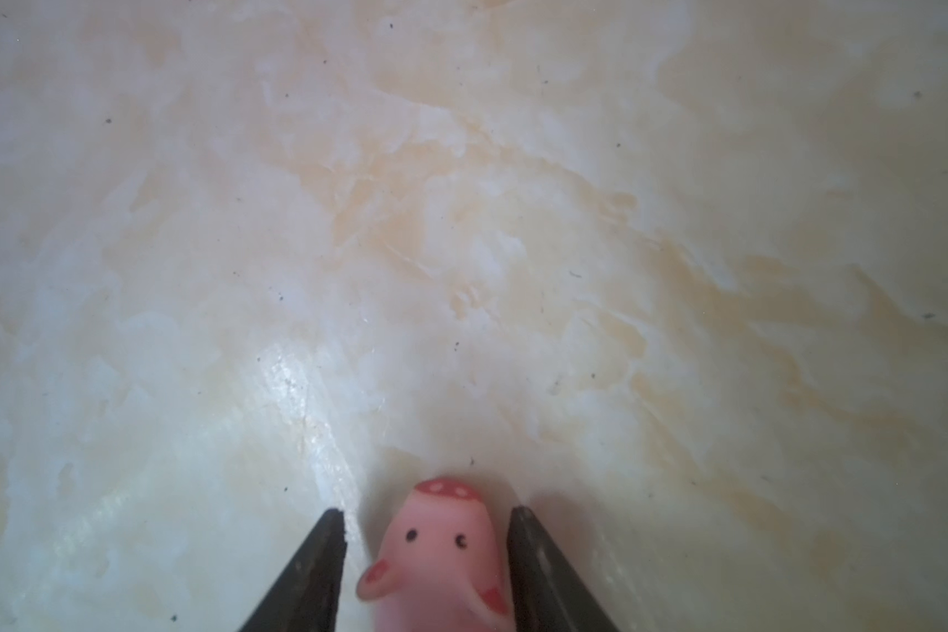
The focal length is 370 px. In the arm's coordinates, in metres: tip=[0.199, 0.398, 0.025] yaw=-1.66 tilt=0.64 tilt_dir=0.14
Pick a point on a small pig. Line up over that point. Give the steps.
Small pig: at (438, 574)
Spot straight below the gripper: (421, 526)
Error right in the picture ~ 0.005 m
Error up in the picture ~ -0.005 m
Picture right, in the arm's axes = (cos(yaw), sin(yaw)) = (cos(-1.66), sin(-1.66)) = (-0.089, -0.996)
Picture up, in the arm's axes = (-sin(yaw), cos(yaw)) = (0.996, -0.089)
Move = error right * picture right + error up * picture up = 0.005 * (-0.089, -0.996) + (-0.005) * (0.996, -0.089) = (-0.005, -0.005) m
Goal = tip + move = (0.199, 0.398) + (-0.005, -0.005) = (0.194, 0.393) m
Distance to move = sqrt((-0.005)**2 + (-0.005)**2) = 0.007 m
Lined up to begin with (within 0.02 m)? 0.007 < 0.02, so yes
